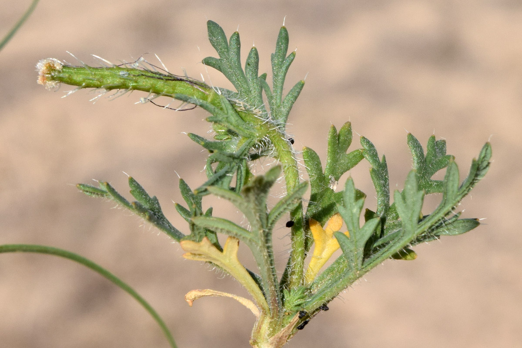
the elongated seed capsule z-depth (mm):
99
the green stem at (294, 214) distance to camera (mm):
105
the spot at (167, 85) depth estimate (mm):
102
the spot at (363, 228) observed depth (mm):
98
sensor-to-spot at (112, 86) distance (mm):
99
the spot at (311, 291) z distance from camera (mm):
106
